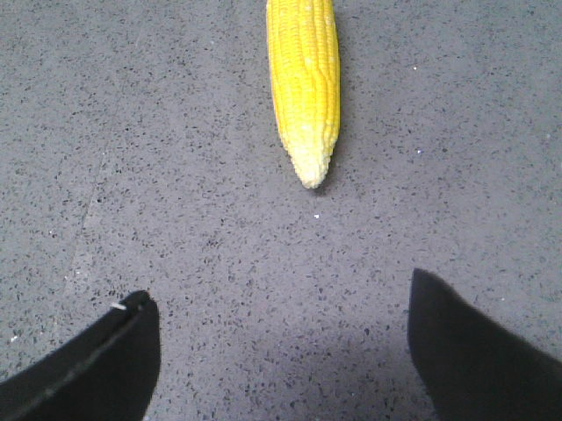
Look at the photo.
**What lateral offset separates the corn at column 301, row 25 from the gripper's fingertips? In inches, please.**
0.4 inches to the right

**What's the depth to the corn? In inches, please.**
11.8 inches

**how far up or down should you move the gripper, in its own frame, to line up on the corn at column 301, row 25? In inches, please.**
3.1 inches up

